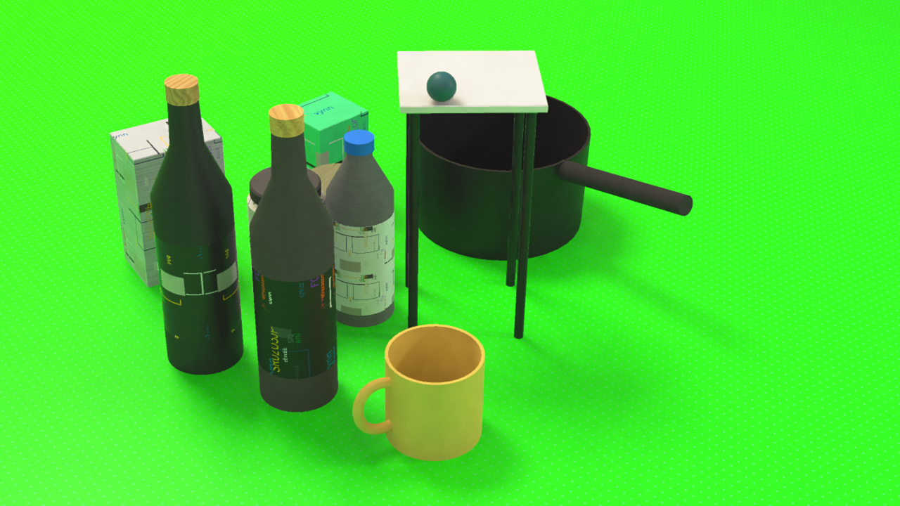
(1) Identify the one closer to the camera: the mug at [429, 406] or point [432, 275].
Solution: the mug at [429, 406]
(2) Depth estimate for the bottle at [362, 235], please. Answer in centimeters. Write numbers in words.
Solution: one hundred forty-three centimetres
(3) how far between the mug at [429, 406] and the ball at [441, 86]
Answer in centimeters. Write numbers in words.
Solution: twenty-nine centimetres
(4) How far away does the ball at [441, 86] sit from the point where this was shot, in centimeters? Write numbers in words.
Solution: one hundred thirty centimetres
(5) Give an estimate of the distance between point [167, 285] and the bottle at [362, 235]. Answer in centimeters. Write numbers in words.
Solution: twenty centimetres
